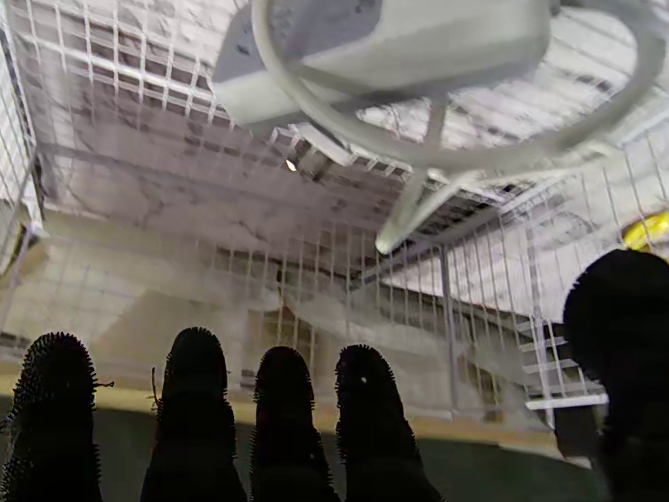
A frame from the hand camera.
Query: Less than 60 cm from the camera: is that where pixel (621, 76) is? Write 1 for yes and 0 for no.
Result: 1
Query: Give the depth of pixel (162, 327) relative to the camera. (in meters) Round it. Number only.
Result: 0.72
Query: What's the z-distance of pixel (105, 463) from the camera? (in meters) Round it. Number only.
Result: 0.61
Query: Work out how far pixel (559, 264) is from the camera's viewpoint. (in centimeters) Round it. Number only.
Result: 50
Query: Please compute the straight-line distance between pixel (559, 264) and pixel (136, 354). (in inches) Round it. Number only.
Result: 23
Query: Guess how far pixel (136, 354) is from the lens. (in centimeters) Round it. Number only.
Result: 69
